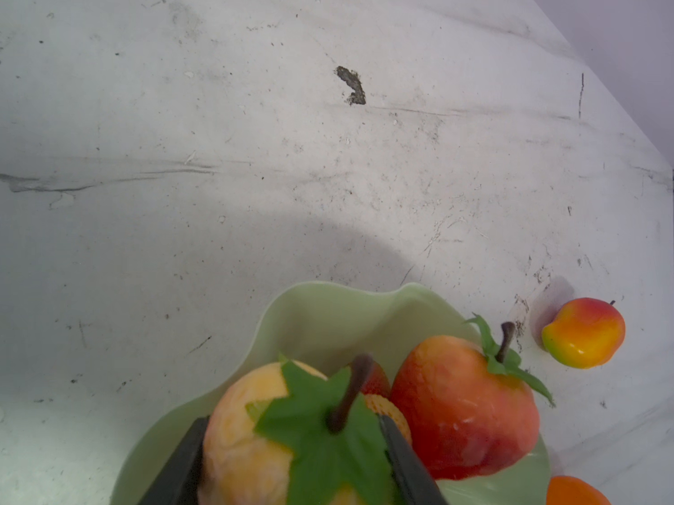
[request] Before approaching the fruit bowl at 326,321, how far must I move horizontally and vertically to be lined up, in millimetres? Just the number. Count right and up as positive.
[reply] [17, 1]
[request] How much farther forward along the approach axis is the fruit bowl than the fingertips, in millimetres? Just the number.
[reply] 56
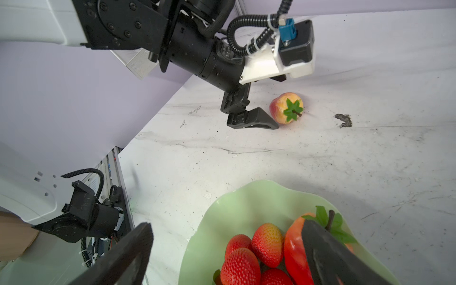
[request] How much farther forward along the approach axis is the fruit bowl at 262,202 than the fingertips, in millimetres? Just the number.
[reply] 103
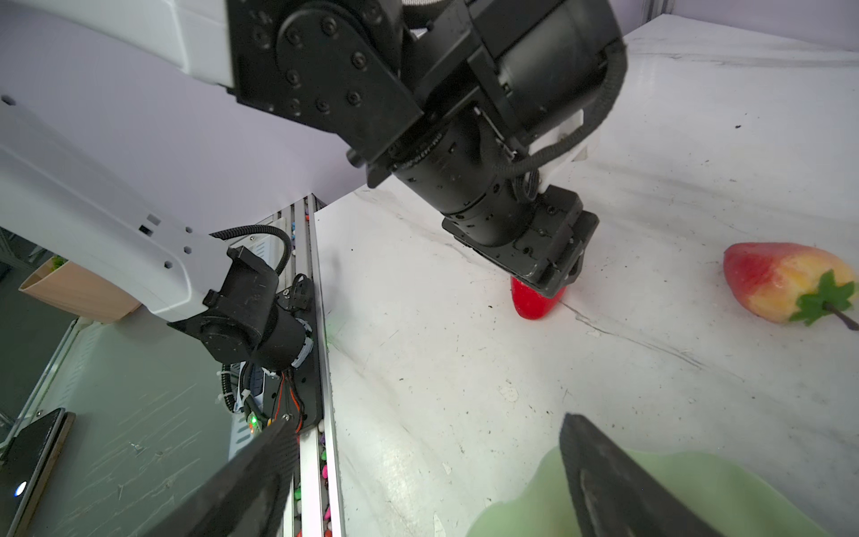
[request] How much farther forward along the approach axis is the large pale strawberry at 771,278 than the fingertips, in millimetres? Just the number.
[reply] 121
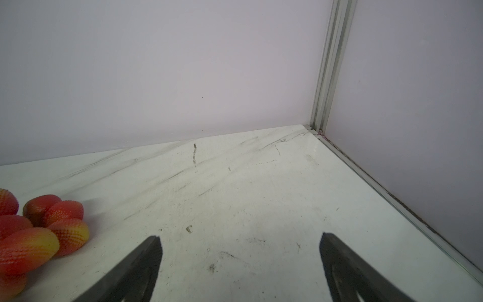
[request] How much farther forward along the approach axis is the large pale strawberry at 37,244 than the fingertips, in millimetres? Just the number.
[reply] 43
